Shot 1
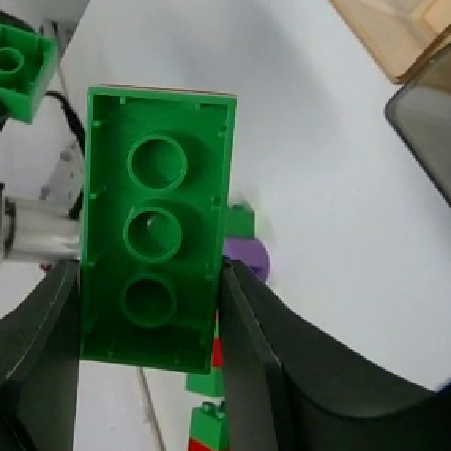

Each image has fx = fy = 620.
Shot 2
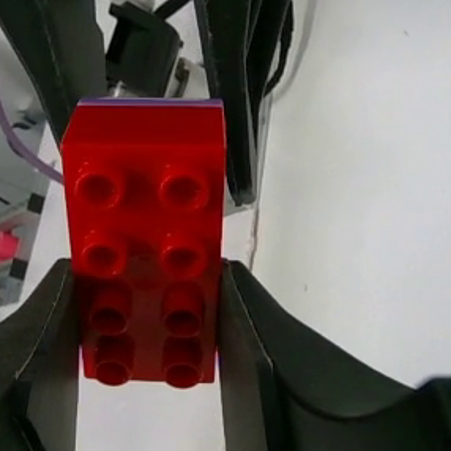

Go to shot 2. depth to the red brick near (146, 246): 0.128 metres.
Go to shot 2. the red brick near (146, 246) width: 0.031 metres.
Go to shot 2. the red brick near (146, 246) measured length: 0.064 metres.
